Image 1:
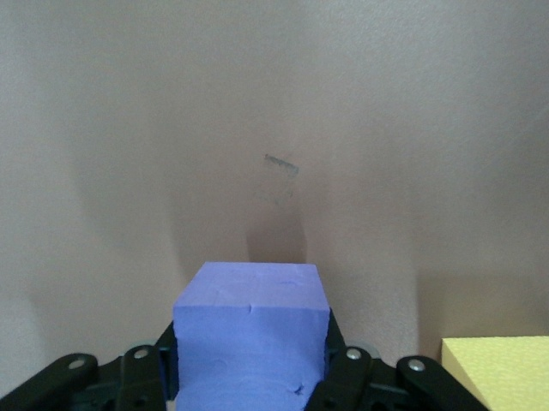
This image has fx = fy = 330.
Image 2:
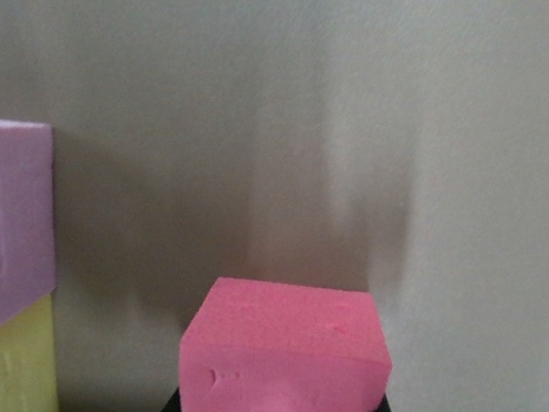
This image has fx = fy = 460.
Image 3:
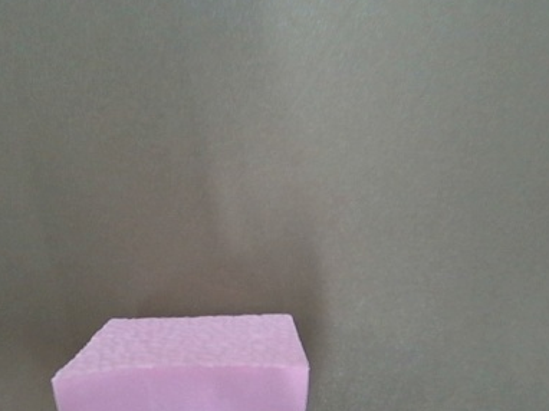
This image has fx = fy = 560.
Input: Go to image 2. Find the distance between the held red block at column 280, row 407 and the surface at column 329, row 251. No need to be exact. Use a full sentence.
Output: Between the held red block at column 280, row 407 and the surface at column 329, row 251, the distance is 0.07 m.
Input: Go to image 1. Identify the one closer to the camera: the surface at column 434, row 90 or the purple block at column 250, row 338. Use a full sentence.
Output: Between the surface at column 434, row 90 and the purple block at column 250, row 338, the one that comes first in depth is the purple block at column 250, row 338.
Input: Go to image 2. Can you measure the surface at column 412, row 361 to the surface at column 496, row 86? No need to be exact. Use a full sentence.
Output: The distance from the surface at column 412, row 361 to the surface at column 496, row 86 is 0.11 m.
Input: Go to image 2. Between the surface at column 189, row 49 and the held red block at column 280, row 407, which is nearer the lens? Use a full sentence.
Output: Comparing how far the held red block at column 280, row 407 and the surface at column 189, row 49 are from the camera, the nearer is the held red block at column 280, row 407.
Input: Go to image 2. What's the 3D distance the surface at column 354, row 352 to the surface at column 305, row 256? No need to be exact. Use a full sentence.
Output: Taking depth into account, the surface at column 354, row 352 and the surface at column 305, row 256 are 0.06 m apart.
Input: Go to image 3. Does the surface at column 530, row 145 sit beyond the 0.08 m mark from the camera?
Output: yes
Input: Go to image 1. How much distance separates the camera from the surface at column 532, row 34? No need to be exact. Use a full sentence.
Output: The camera sees the surface at column 532, row 34 at a depth of 0.16 m.
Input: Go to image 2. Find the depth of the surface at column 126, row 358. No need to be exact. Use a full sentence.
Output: From the lens, the surface at column 126, row 358 is about 0.18 m away.
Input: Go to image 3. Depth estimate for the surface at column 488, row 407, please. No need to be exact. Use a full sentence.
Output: Measured from the camera, the surface at column 488, row 407 is 0.19 m away.
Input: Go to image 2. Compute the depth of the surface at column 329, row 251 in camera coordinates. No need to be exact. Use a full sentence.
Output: The depth of the surface at column 329, row 251 is 0.17 m.
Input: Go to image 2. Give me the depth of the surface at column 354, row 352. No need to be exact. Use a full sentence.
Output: The camera sees the surface at column 354, row 352 at a depth of 0.12 m.
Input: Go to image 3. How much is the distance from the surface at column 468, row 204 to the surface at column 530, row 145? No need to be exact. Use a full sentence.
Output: Going straight from the surface at column 468, row 204 to the surface at column 530, row 145 covers 0.03 m.
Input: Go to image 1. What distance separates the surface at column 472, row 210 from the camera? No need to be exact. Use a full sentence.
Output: The camera depth at the surface at column 472, row 210 is 0.18 m.
